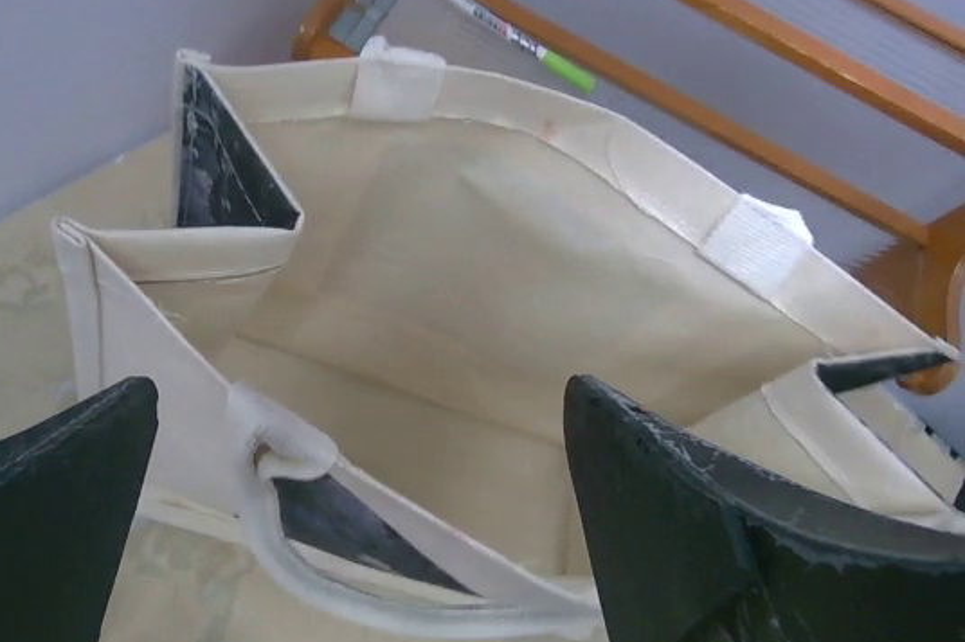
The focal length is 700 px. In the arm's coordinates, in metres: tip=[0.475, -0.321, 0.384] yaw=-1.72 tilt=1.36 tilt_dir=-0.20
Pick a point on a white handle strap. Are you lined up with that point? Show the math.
White handle strap: at (278, 445)
Spot straight below the gripper: (313, 467)
Offset right in the image ≈ -0.011 m
Offset up in the image ≈ 0.005 m
Image right, in the arm's axes = (cos(yaw), sin(yaw)) = (cos(-1.72), sin(-1.72)) = (-0.149, -0.989)
Image up, in the arm's axes = (-sin(yaw), cos(yaw)) = (0.989, -0.149)
Move = offset right × image right + offset up × image up = -0.011 × (-0.149, -0.989) + 0.005 × (0.989, -0.149) = (0.007, 0.010) m
Goal = tip + move = (0.475, -0.321) + (0.007, 0.010) = (0.482, -0.311) m
Length of the move = √(0.007² + 0.010²) = 0.012 m
Lined up (within 0.02 m)? 0.012 < 0.02, so yes
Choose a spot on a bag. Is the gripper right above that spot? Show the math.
Bag: at (407, 240)
Spot straight below the gripper: (313, 467)
Offset right in the image ≈ 0.064 m
Offset up in the image ≈ 0.166 m
Image right, in the arm's axes = (cos(yaw), sin(yaw)) = (cos(-1.72), sin(-1.72)) = (-0.149, -0.989)
Image up, in the arm's axes = (-sin(yaw), cos(yaw)) = (0.989, -0.149)
Move = offset right × image right + offset up × image up = 0.064 × (-0.149, -0.989) + 0.166 × (0.989, -0.149) = (0.155, -0.088) m
Goal = tip + move = (0.475, -0.321) + (0.155, -0.088) = (0.630, -0.409) m
Length of the move = √(0.155² + (-0.088)²) = 0.178 m
Lined up (within 0.02 m)? 0.178 ≥ 0.02, so no
